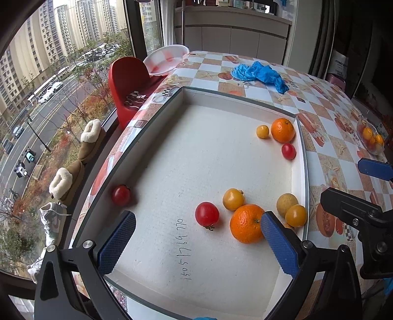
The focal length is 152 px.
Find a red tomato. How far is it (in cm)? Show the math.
Pixel: (207, 213)
Edge pixels: (195, 208), (217, 221)
Size in the image = √((217 − 195)² + (221 − 208)²) = 26 px
Physical size ≈ 2.4 cm
Depth = focal length × physical size / size in the image = 152 × 2.4 / 26 = 14.0 cm
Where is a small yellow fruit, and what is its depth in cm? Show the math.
Pixel: (233, 199)
Edge pixels: (223, 205), (243, 192)
Size in the image = √((243 − 223)² + (205 − 192)²) = 24 px
Physical size ≈ 2.4 cm
Depth = focal length × physical size / size in the image = 152 × 2.4 / 24 = 15.2 cm
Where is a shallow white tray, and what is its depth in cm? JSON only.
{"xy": [235, 98], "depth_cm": 23.1}
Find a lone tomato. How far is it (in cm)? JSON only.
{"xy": [120, 195], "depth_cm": 14.7}
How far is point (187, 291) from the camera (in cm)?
11.0
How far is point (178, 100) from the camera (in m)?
0.25
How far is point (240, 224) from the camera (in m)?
0.12
